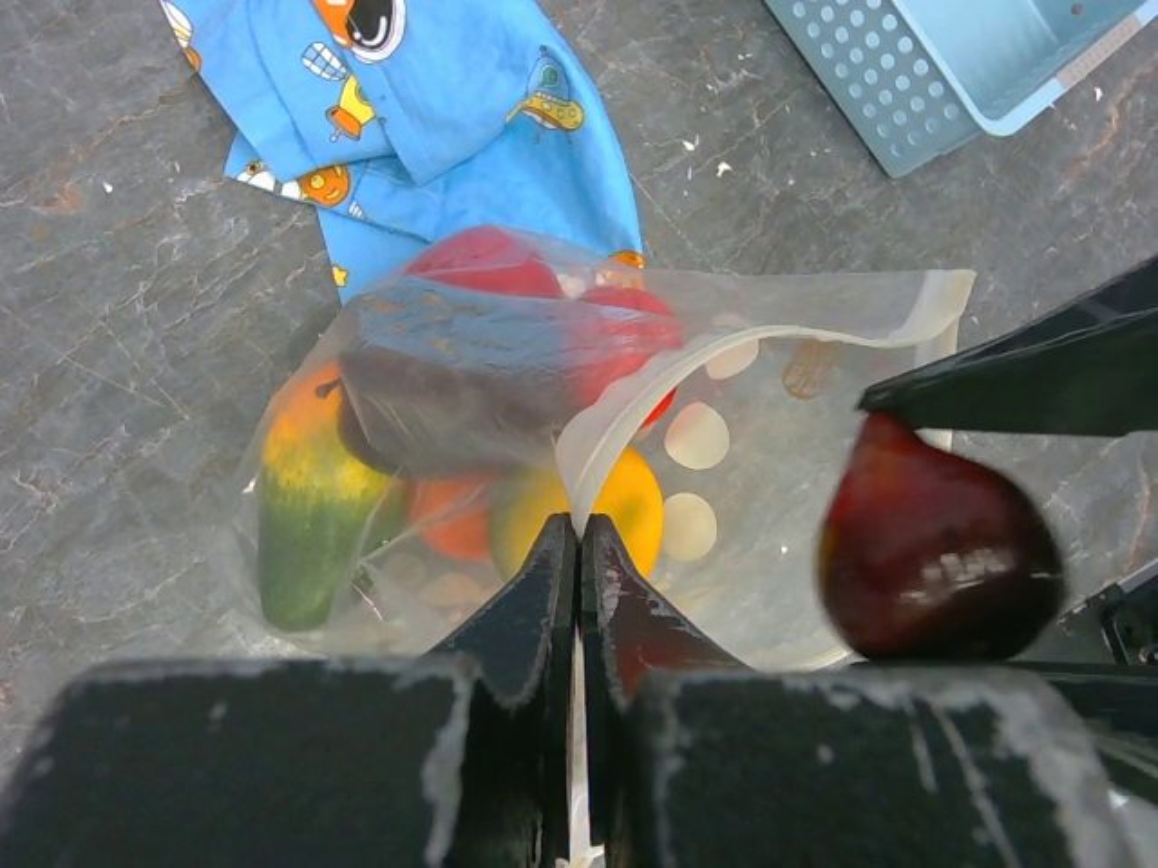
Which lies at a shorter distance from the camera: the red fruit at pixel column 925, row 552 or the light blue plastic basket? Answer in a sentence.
Of the light blue plastic basket and the red fruit at pixel column 925, row 552, the one nearer the lens is the red fruit.
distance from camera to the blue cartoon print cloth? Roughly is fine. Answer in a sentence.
In this image, the depth of the blue cartoon print cloth is roughly 14 inches.
